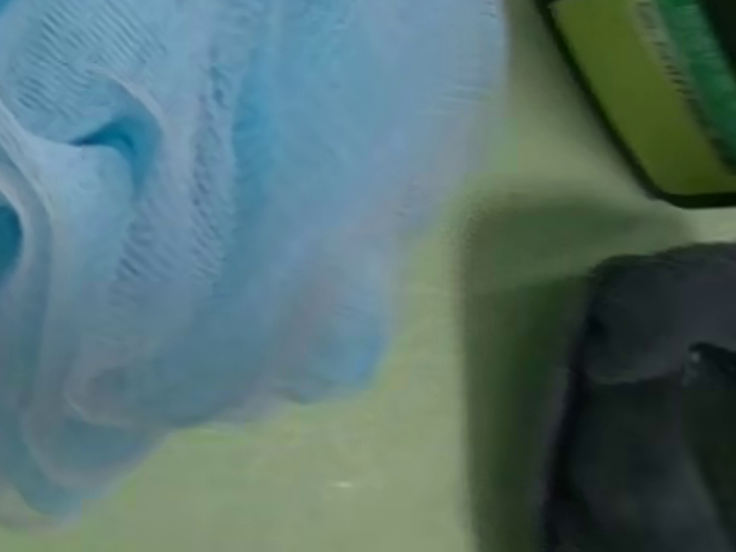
Could you estimate how far pixel (235, 379) is from the camera in centimeters?
Answer: about 15.1cm
Could you estimate how far pixel (723, 258) is from the camera in centimeters?
Answer: about 23.1cm
Could you estimate how far pixel (661, 96) is from the camera in centimeters?
Answer: about 24.5cm
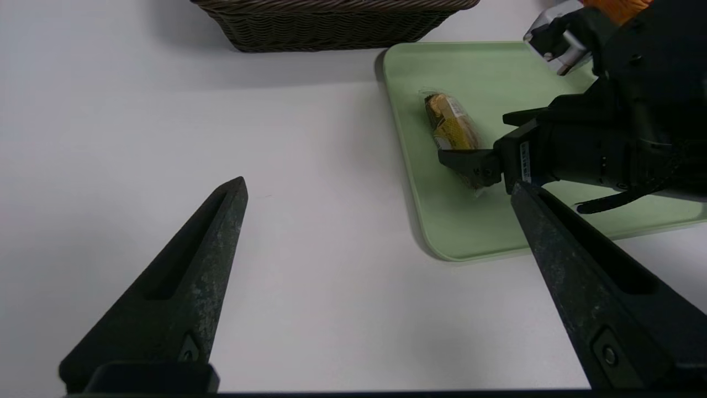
Could you estimate how far pixel (88, 286) is from the camera in centimeters?
Answer: about 29.9cm
Could you estimate how far pixel (233, 269) is from the camera in centimeters?
Answer: about 32.2cm
Could you estimate how far pixel (265, 209) is from the camera in centimeters?
Answer: about 34.6cm
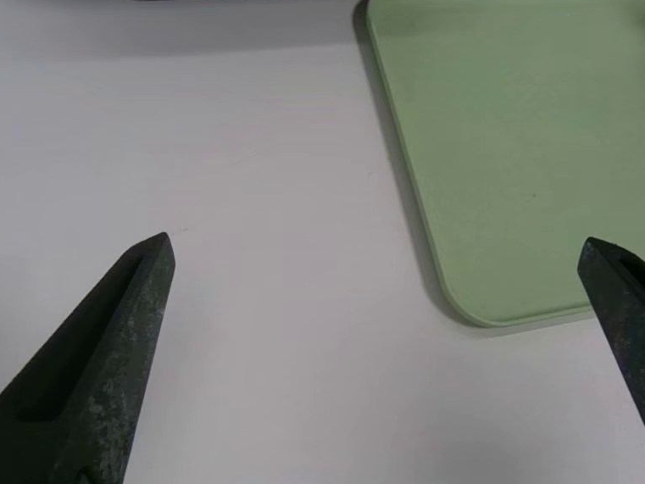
Could you estimate how far pixel (57, 197) is from the camera in centimeters?
Answer: about 32.6cm
Could you estimate how far pixel (202, 100) is from the camera in centimeters?
Answer: about 36.6cm
Could you estimate how far pixel (95, 168) is from the camera in centimeters?
Answer: about 33.7cm
